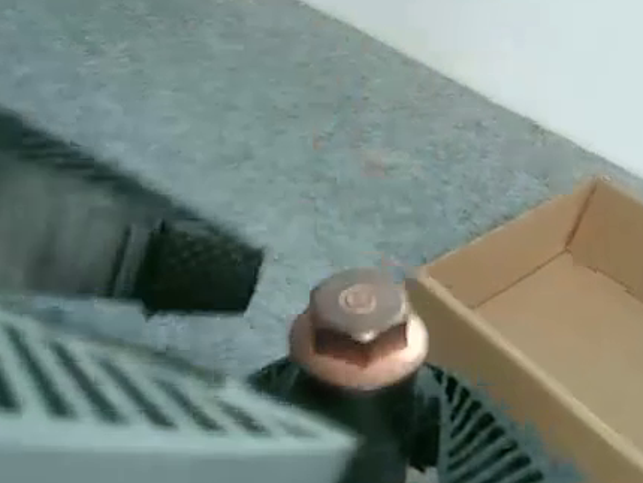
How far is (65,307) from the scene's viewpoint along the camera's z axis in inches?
12.17

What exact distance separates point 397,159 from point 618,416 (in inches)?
8.90

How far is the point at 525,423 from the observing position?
0.784 ft

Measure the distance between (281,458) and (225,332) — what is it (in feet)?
0.796

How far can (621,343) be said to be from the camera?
32.3 cm

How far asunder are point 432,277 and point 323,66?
12.74 inches

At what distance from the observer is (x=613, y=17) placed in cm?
43.4

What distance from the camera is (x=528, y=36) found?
482 millimetres

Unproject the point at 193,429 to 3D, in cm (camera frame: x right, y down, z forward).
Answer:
(-1.2, 1.7, 6.4)

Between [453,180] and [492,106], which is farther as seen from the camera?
[492,106]

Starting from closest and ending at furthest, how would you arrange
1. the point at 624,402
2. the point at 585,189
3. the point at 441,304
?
the point at 441,304 < the point at 624,402 < the point at 585,189

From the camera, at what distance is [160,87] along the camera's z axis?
489 mm

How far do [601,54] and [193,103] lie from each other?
283 millimetres

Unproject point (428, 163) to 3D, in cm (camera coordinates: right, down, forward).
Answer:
(7.2, -5.3, 45.3)

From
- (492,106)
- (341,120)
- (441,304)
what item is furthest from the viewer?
(492,106)

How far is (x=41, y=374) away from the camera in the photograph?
0.212 feet

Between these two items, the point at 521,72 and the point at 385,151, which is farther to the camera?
the point at 521,72

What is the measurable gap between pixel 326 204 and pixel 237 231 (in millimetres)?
60

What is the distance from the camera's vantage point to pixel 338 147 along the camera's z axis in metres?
0.454

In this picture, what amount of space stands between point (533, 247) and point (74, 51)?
0.364 m

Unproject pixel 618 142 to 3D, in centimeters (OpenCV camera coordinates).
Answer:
(21.1, -7.1, 46.3)

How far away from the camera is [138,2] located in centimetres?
61.0
